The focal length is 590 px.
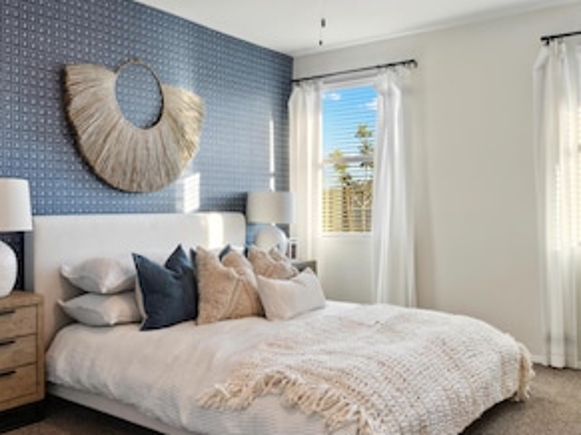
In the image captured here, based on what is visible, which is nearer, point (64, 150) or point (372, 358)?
point (372, 358)

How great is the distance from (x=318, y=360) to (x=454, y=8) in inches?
126

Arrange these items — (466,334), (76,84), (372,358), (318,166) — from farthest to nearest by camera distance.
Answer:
1. (318,166)
2. (76,84)
3. (466,334)
4. (372,358)

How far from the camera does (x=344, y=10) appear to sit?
15.0ft

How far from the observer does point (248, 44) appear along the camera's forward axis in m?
5.37

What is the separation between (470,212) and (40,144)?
326cm

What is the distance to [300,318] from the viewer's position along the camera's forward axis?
3436mm

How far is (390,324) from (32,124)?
247 cm

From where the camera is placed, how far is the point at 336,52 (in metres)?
5.61

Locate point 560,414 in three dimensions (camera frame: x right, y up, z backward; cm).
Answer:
(150, -111, -343)

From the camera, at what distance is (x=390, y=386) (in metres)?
2.38

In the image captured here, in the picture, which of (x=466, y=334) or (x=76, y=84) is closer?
(x=466, y=334)

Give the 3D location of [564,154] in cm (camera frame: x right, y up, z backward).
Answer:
(195, 45, -445)

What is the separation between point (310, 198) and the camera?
5597 mm

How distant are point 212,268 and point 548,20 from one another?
311 centimetres

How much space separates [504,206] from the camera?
4.71 m

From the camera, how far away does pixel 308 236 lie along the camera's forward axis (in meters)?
5.64

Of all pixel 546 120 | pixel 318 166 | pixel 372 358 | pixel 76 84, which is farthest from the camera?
pixel 318 166

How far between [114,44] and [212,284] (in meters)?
1.92

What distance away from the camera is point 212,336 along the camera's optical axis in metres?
2.95

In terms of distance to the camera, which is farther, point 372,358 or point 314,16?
point 314,16

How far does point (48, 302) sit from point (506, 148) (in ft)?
11.4

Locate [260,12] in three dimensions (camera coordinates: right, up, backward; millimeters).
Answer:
(-245, 1566, -4594)
